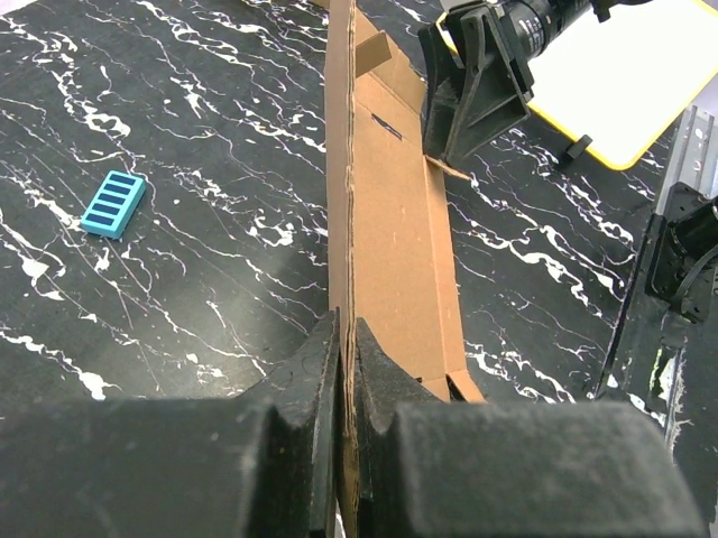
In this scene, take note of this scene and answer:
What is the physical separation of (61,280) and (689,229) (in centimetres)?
63.3

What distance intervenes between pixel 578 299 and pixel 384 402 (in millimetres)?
433

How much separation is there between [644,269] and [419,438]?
0.56m

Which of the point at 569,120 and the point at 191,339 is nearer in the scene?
the point at 191,339

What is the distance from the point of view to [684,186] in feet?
1.86

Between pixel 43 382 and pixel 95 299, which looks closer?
pixel 43 382

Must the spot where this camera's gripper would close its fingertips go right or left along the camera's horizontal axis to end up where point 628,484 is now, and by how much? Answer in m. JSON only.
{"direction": "right", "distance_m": 0.021}

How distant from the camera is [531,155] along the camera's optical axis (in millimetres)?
535

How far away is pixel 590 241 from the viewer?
1.607 feet

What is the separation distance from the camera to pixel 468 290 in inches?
16.60

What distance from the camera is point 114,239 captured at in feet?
1.20

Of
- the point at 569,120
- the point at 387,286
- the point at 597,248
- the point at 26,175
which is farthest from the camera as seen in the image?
the point at 569,120

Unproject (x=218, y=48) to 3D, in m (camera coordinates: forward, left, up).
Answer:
(0.499, 0.152, 0.255)

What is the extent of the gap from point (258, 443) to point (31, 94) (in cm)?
51.4

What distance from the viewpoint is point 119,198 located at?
1.210ft

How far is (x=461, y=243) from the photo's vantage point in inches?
17.59

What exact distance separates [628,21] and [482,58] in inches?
11.78

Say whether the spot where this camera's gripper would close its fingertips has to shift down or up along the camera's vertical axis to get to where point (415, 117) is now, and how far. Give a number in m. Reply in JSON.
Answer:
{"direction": "up", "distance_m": 0.139}

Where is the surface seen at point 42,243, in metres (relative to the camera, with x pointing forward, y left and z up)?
(0.350, 0.249, 0.023)

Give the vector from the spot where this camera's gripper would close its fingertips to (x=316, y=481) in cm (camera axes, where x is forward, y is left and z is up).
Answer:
(-8.9, 0.3, -1.0)

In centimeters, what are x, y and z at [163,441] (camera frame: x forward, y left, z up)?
(3.2, 1.4, -1.3)

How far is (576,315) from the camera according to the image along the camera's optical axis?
438mm

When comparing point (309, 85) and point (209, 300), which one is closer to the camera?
point (209, 300)

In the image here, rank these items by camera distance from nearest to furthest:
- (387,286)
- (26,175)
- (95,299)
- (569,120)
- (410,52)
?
(387,286) < (95,299) < (26,175) < (569,120) < (410,52)

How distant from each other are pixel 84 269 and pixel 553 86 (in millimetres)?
543

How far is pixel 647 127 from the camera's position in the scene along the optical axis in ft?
1.68

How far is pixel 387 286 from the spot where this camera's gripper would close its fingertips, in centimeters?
14.5
